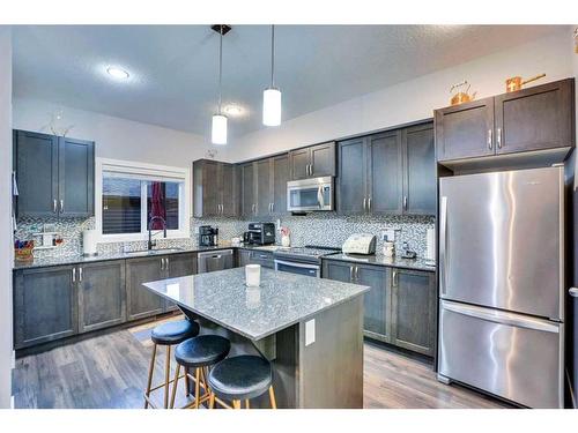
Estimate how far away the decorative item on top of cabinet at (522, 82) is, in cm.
215.8
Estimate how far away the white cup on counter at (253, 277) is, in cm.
194.1
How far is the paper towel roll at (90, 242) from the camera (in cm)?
358.2
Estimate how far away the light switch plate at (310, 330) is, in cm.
147.7
